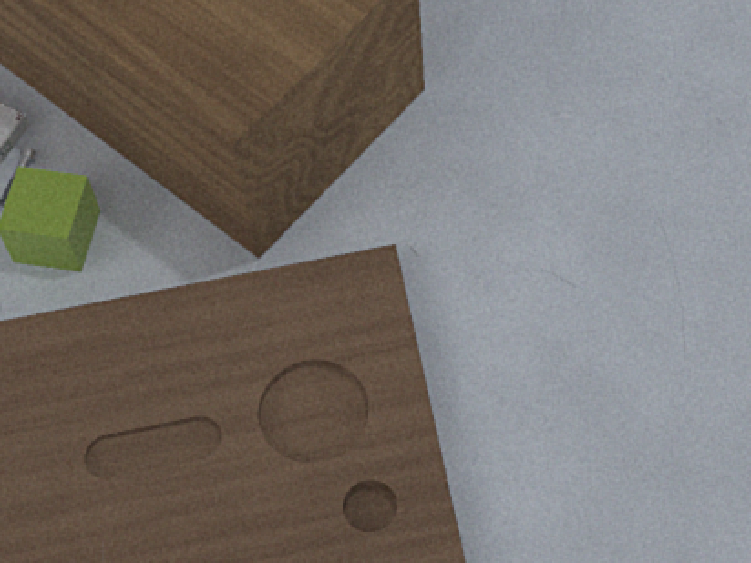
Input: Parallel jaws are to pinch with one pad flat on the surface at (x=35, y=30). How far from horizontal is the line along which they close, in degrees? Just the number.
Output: 0
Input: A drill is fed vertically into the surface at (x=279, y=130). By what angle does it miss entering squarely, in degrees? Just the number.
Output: 90
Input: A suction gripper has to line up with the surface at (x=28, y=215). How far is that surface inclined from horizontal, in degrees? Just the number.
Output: 0
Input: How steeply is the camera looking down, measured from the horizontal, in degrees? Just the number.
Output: 63
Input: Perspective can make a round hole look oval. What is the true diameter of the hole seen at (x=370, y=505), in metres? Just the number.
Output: 0.02
